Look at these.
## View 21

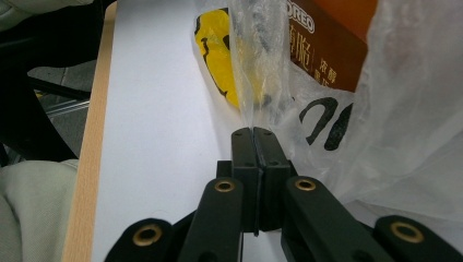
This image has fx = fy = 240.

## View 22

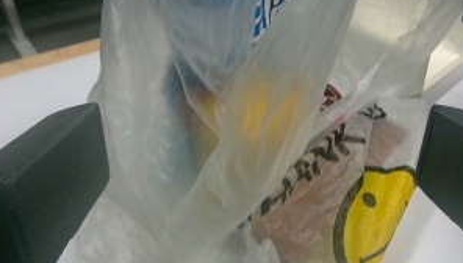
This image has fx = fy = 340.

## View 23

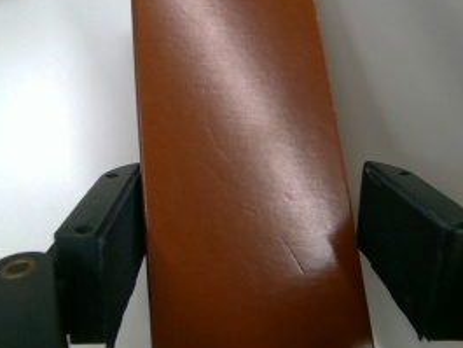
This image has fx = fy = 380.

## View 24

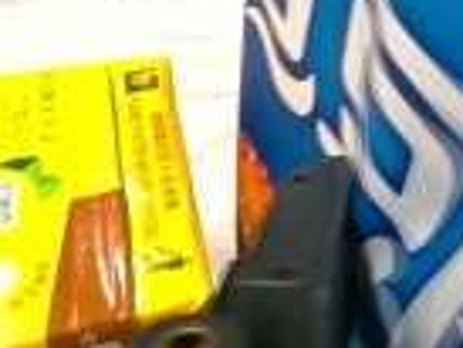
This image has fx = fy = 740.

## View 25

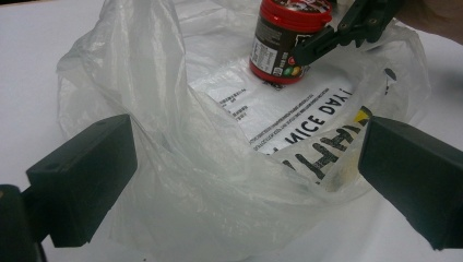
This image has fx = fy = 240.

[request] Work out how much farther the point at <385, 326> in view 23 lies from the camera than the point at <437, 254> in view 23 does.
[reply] approximately 55 millimeters
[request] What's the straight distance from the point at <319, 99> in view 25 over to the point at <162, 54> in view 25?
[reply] approximately 185 millimeters
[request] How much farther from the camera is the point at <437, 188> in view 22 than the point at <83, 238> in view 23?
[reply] 25 millimeters
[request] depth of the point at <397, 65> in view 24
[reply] approximately 70 millimeters
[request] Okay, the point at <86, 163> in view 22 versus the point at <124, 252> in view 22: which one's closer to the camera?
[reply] the point at <86, 163> in view 22
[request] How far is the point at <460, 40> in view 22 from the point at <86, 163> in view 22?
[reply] approximately 652 millimeters
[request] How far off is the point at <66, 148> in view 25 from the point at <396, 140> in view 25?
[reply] approximately 94 millimeters
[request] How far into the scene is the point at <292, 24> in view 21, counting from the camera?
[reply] approximately 144 millimeters
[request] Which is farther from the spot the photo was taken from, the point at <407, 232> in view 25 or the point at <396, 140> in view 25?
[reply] the point at <407, 232> in view 25
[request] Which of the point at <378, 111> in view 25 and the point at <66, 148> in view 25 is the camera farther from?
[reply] the point at <378, 111> in view 25
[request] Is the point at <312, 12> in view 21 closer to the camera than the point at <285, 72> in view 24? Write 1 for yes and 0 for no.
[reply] 0
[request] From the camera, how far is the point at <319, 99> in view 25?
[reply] approximately 252 millimeters
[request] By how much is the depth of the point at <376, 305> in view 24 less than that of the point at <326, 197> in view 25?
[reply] 32 millimeters
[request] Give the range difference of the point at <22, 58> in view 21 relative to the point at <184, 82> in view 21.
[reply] approximately 67 millimeters
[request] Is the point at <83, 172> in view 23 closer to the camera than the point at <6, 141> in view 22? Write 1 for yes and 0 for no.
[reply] 1
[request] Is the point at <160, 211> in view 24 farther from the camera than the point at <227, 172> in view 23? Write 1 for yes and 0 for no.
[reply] 1
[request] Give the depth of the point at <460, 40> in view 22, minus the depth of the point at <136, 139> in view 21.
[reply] 395 millimeters
